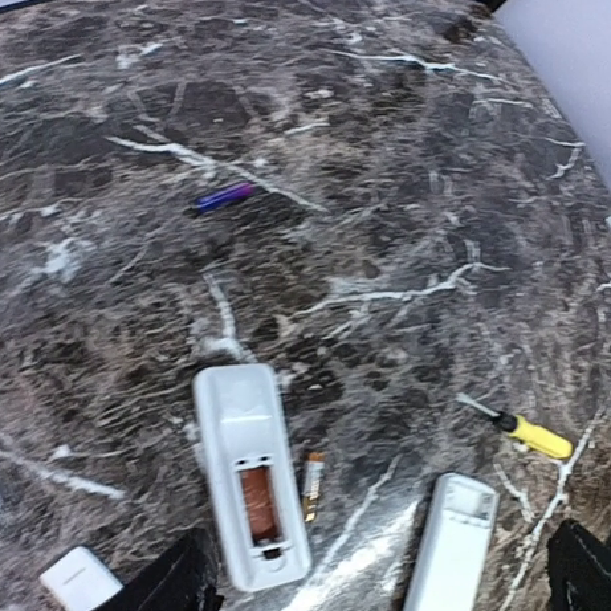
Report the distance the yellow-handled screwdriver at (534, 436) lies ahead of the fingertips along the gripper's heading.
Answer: 23.1 centimetres
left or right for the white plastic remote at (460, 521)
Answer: Right
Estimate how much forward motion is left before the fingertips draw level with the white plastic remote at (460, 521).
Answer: 15.3 centimetres
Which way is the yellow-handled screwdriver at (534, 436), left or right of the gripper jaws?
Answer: Right
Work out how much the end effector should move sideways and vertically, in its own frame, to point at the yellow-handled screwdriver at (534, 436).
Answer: Right: 13.5 centimetres / down: 16.1 centimetres
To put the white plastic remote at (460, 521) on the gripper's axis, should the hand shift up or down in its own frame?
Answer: Down
